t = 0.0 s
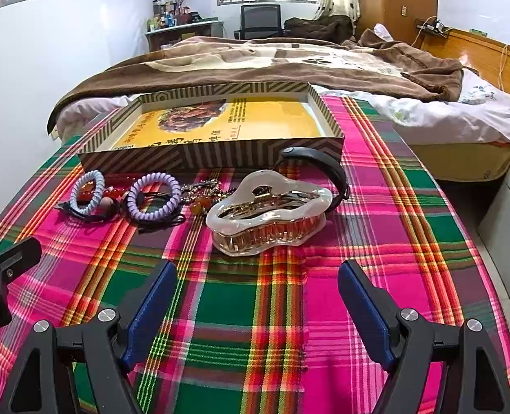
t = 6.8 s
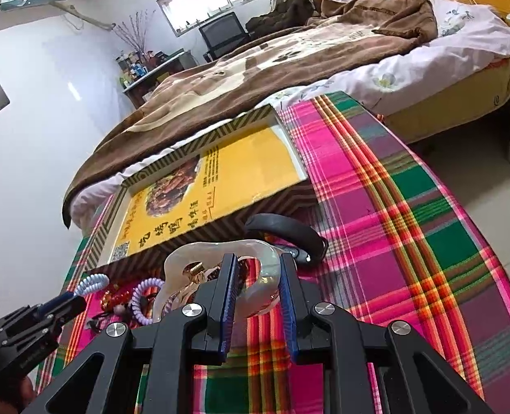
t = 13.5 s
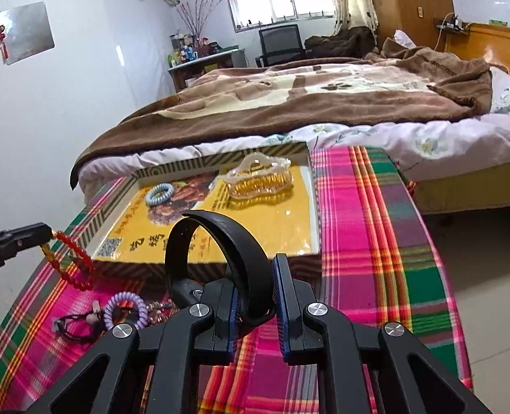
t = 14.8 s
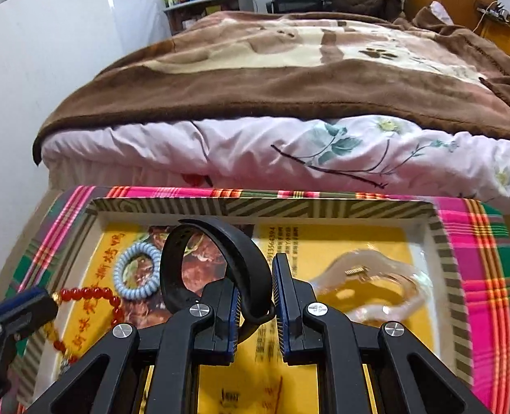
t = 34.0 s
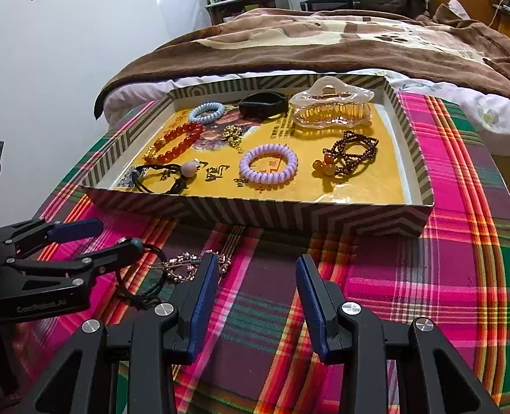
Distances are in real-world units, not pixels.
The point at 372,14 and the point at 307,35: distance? 37.8 inches
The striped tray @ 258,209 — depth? 6.6 inches
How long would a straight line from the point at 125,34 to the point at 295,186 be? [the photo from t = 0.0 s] 95.2 inches
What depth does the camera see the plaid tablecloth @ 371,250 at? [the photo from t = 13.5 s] 8.9 inches
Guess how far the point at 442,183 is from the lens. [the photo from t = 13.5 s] 20.2 inches
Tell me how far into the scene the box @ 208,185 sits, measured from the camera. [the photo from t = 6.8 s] 13.7 inches
